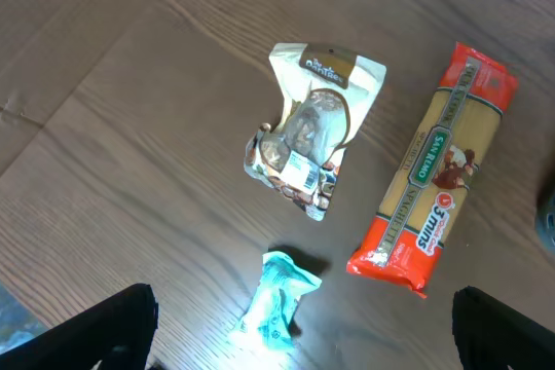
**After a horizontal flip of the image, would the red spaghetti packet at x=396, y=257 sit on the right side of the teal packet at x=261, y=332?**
no

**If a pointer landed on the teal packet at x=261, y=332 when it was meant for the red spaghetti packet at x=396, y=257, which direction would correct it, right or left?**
right

